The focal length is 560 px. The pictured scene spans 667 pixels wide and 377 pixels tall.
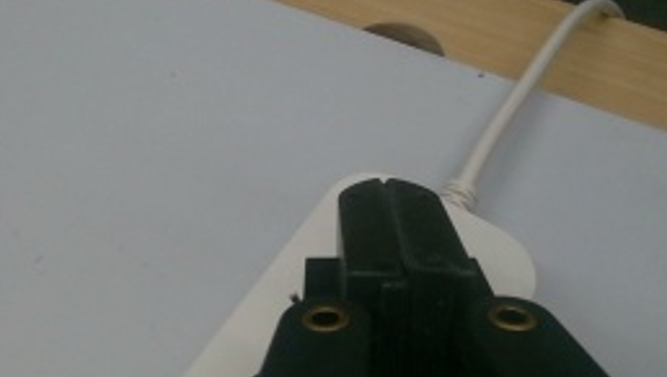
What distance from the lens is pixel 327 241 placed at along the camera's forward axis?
0.164m

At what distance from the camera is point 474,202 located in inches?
7.74

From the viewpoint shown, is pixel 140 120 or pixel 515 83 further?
pixel 515 83

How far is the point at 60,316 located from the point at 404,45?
7.19 inches

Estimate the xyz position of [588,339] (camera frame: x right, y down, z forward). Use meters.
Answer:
(0.083, 0.049, 0.184)

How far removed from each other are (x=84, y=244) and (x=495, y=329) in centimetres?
16.7

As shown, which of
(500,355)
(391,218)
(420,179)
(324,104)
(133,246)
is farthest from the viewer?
(324,104)

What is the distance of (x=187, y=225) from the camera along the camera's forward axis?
0.202 metres

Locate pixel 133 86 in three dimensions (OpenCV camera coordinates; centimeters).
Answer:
(-8.7, -4.4, 24.2)

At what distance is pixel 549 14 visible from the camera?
1.019 feet

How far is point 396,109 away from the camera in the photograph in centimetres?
24.0

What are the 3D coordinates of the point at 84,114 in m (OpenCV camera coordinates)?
(-0.104, -0.031, 0.231)

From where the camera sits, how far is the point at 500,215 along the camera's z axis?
0.210 metres

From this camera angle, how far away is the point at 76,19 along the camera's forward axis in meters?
0.266

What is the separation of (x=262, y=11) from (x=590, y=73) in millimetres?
168

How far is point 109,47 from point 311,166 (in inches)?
4.51

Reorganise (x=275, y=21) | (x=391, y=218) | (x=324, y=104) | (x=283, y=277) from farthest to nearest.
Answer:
(x=275, y=21)
(x=324, y=104)
(x=283, y=277)
(x=391, y=218)

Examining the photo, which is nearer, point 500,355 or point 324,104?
point 500,355

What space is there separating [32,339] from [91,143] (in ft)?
0.268

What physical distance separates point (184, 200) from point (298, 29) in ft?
0.348

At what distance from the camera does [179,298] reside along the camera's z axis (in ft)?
0.609

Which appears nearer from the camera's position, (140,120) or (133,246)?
(133,246)

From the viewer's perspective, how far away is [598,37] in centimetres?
30.3
